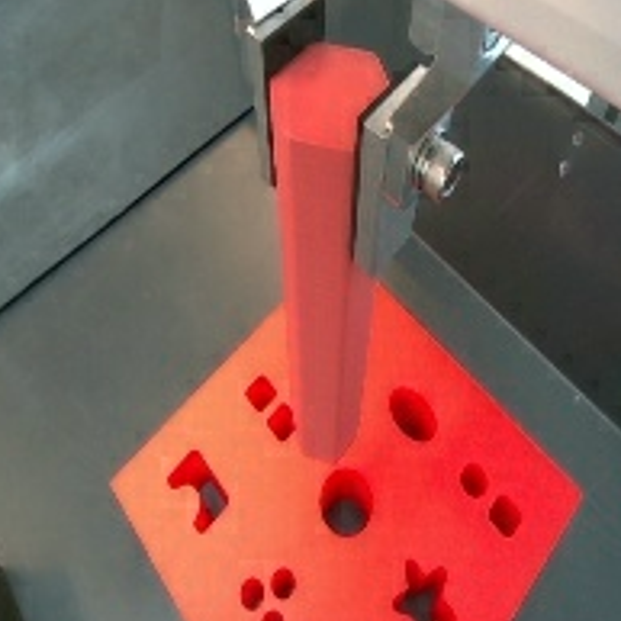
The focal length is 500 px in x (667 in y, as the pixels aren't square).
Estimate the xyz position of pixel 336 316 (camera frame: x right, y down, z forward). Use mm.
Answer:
(8, 2, 160)

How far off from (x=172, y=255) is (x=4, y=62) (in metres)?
0.206

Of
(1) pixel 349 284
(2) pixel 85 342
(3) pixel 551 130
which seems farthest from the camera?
(2) pixel 85 342

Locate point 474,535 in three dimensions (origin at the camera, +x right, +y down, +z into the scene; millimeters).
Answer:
(106, 109, 326)

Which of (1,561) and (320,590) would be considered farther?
(1,561)

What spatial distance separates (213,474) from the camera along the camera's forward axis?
0.349 metres

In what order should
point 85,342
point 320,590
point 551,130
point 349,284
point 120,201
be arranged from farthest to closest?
point 120,201
point 85,342
point 551,130
point 320,590
point 349,284

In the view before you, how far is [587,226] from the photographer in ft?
1.142

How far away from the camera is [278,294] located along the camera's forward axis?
46.9 centimetres

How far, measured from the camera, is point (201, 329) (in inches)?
17.95

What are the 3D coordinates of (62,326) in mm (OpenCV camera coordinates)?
(-230, 11, 462)

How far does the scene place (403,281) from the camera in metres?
0.470

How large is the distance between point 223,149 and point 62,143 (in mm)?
162

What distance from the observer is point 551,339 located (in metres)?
0.417

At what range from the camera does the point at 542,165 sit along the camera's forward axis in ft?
1.162

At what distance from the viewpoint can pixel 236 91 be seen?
0.566 meters

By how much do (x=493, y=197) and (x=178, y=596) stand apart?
1.042ft

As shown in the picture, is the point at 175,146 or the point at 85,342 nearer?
the point at 85,342

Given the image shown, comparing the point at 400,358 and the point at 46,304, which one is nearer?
the point at 400,358

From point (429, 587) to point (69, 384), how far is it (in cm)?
32.1

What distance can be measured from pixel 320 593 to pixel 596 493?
0.737 ft

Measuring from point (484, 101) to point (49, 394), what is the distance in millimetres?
399

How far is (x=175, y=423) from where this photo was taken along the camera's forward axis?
365mm
